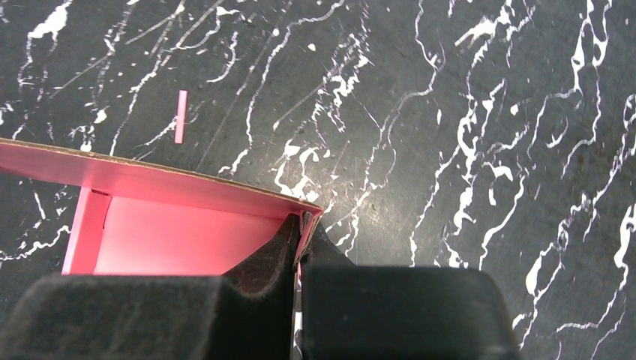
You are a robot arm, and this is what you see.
* **farther one between the surface at [283, 312] and the surface at [341, 196]:** the surface at [341, 196]
* **sensor-to-surface at [338, 44] distance:** 228 millimetres
* **front-most of the surface at [426, 122], the surface at [220, 283]:** the surface at [220, 283]
* **the surface at [222, 86] distance from viewpoint:** 217 millimetres
